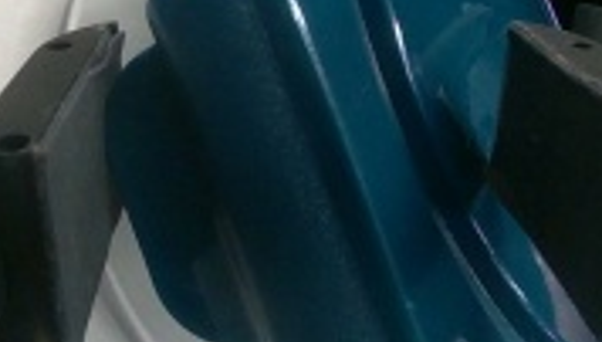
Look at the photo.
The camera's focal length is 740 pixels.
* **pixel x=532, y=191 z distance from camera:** 9.6 centimetres
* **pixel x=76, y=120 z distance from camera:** 8.1 centimetres
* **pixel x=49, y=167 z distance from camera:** 7.1 centimetres
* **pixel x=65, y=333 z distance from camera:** 7.7 centimetres
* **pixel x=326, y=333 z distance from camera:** 8.4 centimetres
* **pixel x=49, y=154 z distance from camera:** 7.1 centimetres
